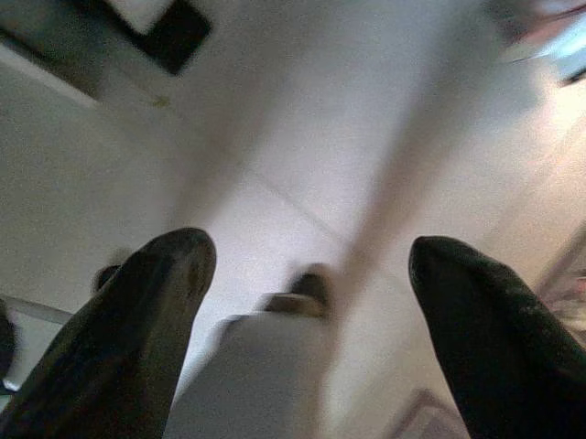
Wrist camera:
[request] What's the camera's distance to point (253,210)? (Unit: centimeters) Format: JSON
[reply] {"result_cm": 62.2}
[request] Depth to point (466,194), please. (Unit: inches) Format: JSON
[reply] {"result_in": 23.5}
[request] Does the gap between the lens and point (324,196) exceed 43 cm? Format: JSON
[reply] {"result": true}
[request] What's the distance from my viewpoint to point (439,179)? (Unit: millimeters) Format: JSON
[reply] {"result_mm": 600}
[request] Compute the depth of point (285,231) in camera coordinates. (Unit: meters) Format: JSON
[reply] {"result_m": 0.617}
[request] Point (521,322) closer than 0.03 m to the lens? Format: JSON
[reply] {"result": false}
